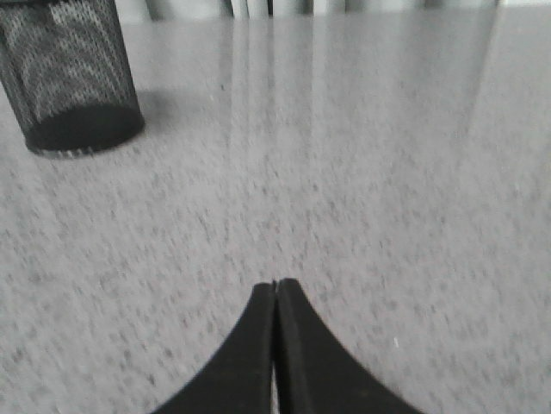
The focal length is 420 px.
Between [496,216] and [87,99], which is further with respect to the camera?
[87,99]

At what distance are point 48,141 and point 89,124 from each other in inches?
1.15

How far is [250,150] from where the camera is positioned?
285 millimetres

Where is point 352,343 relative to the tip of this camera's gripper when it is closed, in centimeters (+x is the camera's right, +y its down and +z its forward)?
(2.7, 2.3, 4.4)

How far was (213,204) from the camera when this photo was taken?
23.5 cm

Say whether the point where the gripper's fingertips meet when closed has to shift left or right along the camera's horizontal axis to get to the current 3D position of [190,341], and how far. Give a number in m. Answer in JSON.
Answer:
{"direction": "left", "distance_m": 0.035}

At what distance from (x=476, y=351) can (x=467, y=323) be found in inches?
0.49

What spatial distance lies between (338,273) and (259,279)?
0.036 metres

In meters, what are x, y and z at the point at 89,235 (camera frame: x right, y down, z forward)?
(-0.096, 0.019, 0.216)

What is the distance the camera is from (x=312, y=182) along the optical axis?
9.87 inches

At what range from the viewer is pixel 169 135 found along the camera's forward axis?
30.5cm

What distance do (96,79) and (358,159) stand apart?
176mm

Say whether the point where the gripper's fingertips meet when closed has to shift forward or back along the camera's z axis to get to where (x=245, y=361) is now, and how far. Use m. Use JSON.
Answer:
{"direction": "back", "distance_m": 0.042}

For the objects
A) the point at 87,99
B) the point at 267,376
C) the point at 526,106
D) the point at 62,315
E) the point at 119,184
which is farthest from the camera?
the point at 526,106

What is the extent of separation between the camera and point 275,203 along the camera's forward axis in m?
0.235

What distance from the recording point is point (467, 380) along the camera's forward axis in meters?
0.147

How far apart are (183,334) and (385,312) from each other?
0.266 ft

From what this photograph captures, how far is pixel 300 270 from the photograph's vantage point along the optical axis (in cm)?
19.2

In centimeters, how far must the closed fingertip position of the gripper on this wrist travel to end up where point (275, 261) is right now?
8.0

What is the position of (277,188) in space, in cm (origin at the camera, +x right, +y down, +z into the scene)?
(-0.1, -0.6, 24.7)

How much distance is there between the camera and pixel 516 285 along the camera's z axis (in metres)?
0.182

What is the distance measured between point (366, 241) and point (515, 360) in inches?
3.06

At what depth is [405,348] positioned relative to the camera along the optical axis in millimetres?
158

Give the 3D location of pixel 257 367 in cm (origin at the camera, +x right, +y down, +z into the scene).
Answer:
(-0.4, 2.9, 7.3)

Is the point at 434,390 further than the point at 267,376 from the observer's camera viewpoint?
Yes

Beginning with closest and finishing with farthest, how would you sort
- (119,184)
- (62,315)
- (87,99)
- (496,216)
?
(62,315) → (496,216) → (119,184) → (87,99)
